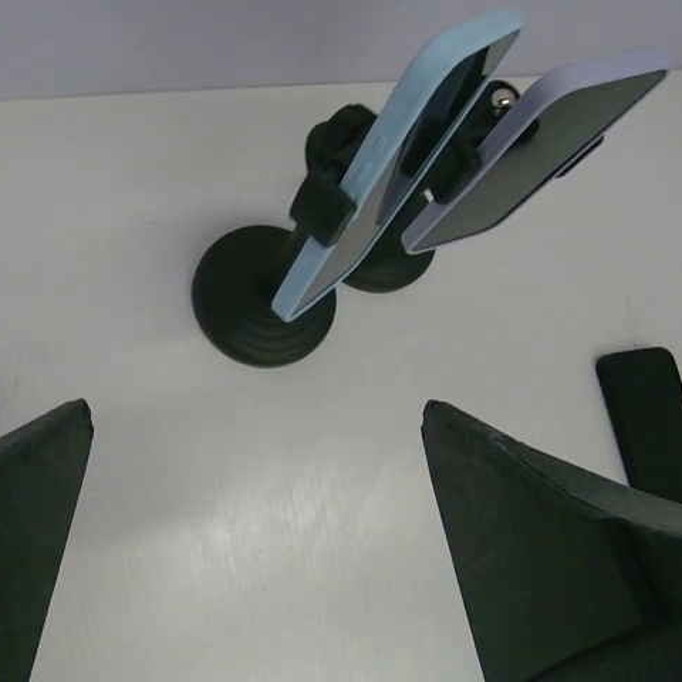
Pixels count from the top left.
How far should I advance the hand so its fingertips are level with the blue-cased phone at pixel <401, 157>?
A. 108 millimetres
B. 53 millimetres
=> A. 108 millimetres
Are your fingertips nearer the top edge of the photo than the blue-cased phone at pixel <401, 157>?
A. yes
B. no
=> B. no
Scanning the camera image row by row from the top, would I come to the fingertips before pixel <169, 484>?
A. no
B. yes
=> B. yes
